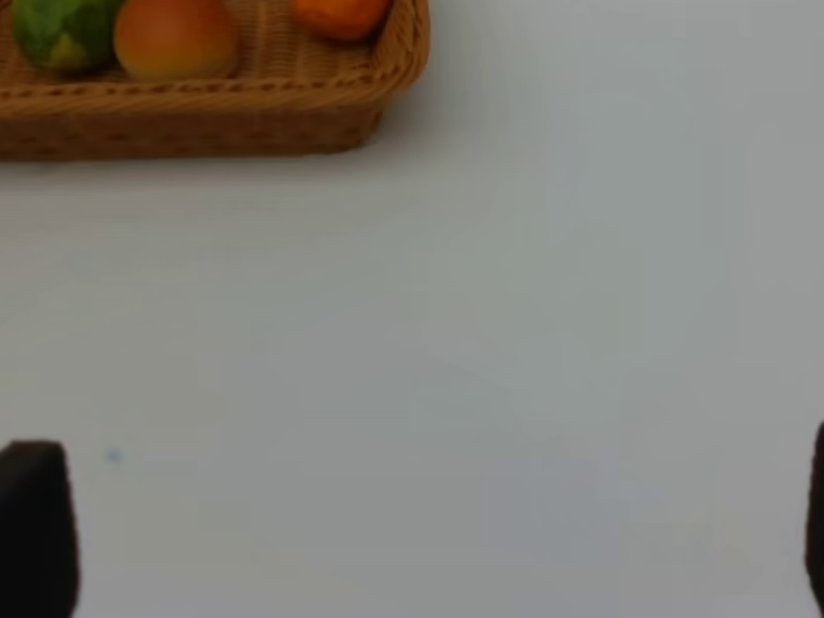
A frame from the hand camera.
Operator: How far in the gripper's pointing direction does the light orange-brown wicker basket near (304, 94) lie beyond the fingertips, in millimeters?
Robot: 371 mm.
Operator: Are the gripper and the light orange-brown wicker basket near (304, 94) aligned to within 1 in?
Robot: No.
